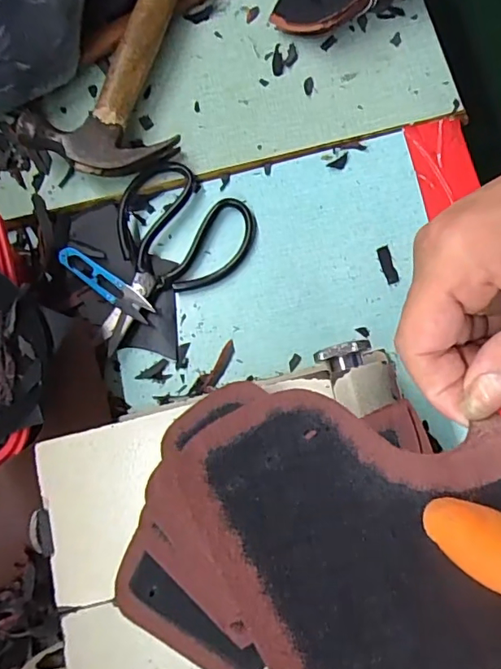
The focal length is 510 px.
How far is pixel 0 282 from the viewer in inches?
14.59

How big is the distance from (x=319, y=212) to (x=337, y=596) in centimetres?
36.3

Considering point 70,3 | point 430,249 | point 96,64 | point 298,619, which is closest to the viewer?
point 298,619

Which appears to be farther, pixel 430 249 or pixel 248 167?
pixel 248 167

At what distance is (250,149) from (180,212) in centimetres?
8.7

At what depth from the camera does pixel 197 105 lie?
0.473 metres

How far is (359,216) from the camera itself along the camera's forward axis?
1.489 feet

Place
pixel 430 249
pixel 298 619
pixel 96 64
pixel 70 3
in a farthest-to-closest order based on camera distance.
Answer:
1. pixel 96 64
2. pixel 70 3
3. pixel 430 249
4. pixel 298 619

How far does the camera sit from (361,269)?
44.5 centimetres

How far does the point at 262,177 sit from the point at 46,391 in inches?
10.12

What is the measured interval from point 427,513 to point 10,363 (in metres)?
0.307

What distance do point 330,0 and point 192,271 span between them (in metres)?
0.278

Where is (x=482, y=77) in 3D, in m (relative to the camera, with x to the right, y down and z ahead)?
(0.688, -0.761, 1.419)

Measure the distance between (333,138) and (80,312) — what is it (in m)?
0.279

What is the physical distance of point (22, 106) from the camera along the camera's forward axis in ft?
1.493

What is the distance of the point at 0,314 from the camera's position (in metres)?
0.371

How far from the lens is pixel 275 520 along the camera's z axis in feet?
0.530

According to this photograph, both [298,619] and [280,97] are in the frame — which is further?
[280,97]

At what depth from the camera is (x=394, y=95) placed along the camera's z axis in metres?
0.461

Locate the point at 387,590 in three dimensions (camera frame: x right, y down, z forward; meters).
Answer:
(0.041, 0.075, 0.153)

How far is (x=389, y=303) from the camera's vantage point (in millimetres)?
437

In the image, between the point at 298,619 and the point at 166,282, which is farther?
the point at 166,282

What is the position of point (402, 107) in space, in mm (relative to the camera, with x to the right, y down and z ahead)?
(143, -213, 458)
